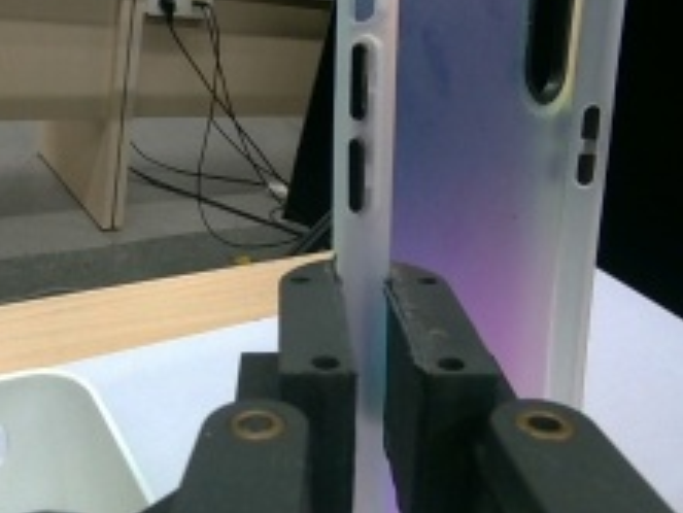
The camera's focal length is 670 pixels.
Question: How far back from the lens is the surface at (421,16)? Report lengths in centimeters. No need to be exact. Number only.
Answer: 14

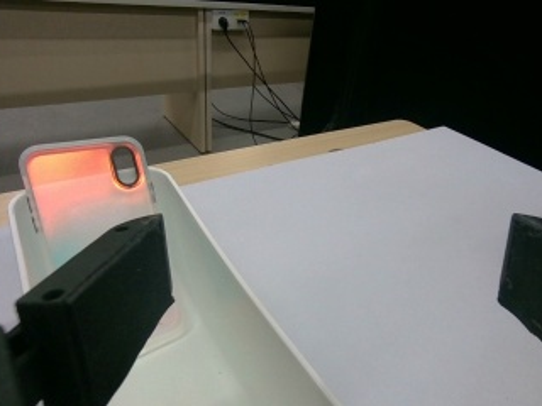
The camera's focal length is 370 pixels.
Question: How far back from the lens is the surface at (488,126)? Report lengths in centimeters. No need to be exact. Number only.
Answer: 99

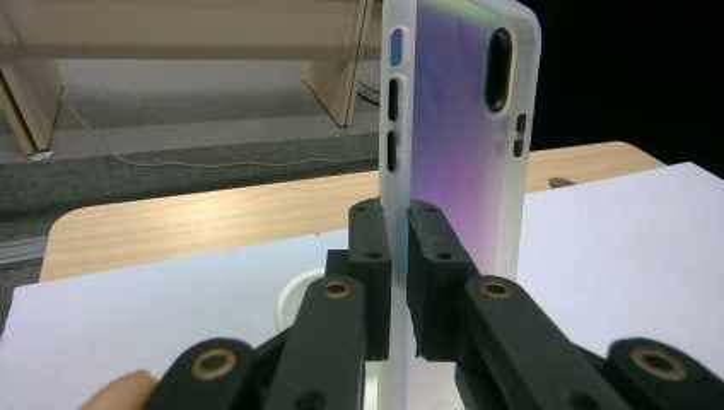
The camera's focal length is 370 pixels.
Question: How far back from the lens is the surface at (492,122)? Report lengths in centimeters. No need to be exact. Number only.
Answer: 14

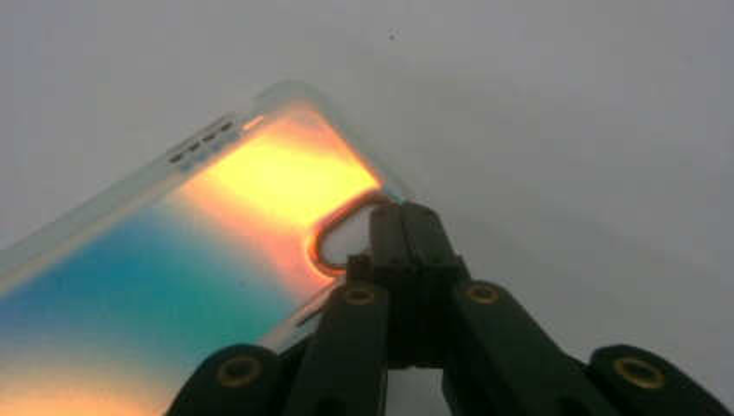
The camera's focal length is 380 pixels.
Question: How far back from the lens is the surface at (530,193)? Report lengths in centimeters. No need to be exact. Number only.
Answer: 13

